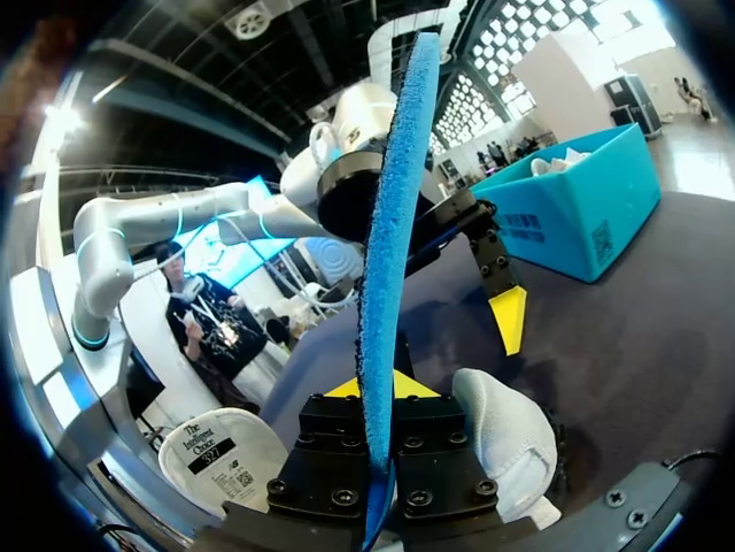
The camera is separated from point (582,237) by 20 cm.
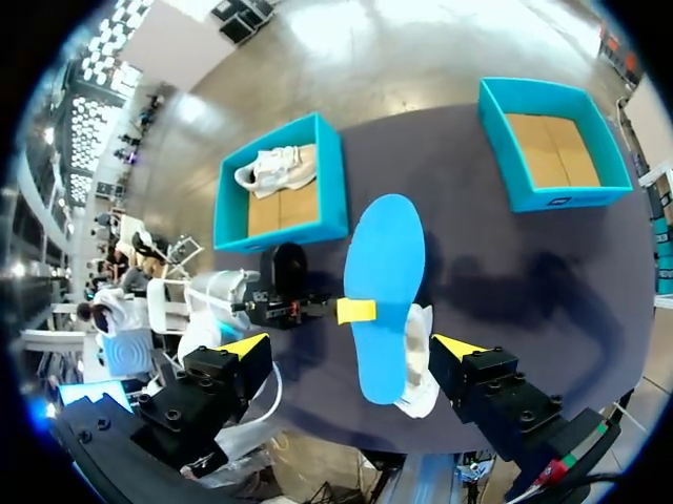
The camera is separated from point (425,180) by 49 cm.
